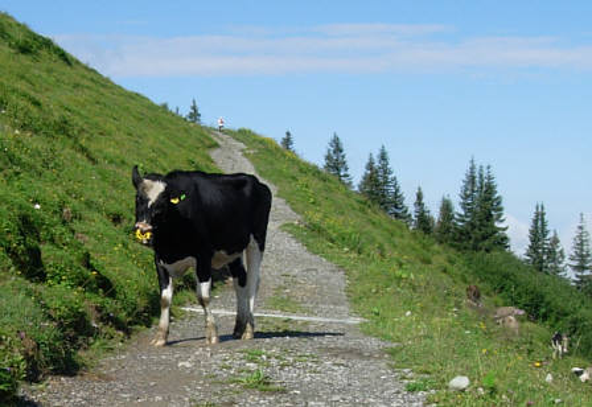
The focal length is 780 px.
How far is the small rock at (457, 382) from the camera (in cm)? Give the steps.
Opposite edges: (448, 382), (470, 382)
True span ≈ 27.6 cm
Span in the image = 470 - 448 = 22 px
Distance = focal length · true span / span in the image = 780 · 27.6 / 22 = 978.5 cm
